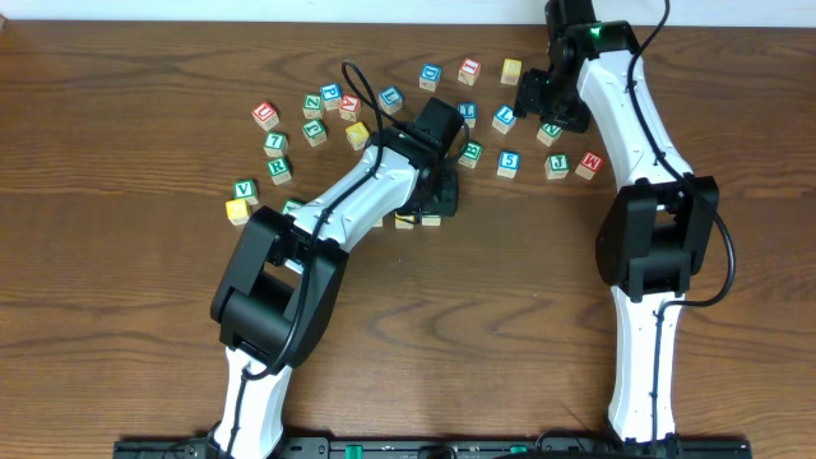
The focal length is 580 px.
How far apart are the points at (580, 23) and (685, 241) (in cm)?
31.0
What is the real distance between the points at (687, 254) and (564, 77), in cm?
26.5
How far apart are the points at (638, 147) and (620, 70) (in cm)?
10.3
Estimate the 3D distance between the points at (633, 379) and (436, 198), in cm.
34.1
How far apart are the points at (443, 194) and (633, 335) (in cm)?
32.2
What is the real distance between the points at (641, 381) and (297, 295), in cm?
40.4
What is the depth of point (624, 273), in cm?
59.5
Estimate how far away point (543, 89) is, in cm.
82.8
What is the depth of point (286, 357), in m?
0.507
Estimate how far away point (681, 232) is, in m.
0.602
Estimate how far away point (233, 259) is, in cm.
50.7
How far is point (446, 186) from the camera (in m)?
0.830
